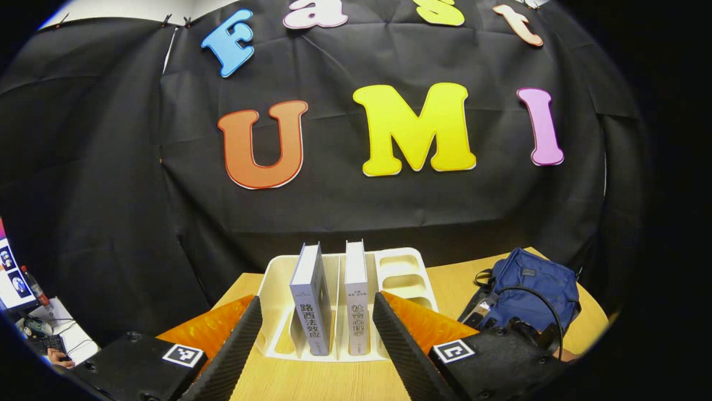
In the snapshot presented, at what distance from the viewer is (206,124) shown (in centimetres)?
58.8

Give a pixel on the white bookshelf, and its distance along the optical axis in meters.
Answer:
(397, 273), 0.432 meters

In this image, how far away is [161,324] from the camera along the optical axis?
493 mm

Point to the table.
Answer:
[322,392]

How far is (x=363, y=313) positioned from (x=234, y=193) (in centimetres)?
54.4

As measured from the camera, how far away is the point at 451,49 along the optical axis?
1.671 feet

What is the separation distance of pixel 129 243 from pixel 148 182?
0.26m

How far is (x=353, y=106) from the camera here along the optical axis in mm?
582

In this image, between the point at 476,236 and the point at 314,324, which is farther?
the point at 476,236

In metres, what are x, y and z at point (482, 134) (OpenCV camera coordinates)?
(0.375, -0.212, 0.568)

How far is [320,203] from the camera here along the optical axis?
62.7 cm

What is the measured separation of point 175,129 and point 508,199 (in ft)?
3.78

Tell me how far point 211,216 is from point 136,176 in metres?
0.34

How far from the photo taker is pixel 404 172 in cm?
60.7

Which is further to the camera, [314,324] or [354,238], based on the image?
[354,238]

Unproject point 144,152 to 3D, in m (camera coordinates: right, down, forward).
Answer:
(-0.736, -0.201, 0.526)

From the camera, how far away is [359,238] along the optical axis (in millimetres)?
642

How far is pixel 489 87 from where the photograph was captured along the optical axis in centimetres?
52.9
